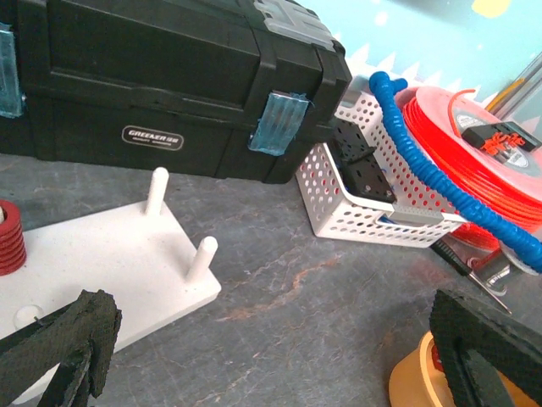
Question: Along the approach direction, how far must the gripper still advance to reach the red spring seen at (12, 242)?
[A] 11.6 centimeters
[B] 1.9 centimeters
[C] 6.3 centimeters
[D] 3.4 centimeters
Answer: A

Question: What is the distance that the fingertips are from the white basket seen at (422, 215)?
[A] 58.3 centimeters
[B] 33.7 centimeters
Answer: B

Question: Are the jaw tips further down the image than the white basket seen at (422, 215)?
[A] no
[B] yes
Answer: B

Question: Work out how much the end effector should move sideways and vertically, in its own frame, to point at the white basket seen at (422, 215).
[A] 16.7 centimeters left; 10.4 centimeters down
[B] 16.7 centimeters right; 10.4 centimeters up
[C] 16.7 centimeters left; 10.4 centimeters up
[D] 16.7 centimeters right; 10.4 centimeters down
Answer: D

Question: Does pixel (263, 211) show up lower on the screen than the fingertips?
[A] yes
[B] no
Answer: B

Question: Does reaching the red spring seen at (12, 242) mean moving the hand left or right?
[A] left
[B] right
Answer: A

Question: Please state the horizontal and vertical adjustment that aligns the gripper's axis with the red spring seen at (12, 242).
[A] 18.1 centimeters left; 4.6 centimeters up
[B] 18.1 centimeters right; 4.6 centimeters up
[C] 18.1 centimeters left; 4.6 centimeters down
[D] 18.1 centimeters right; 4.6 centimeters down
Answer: C

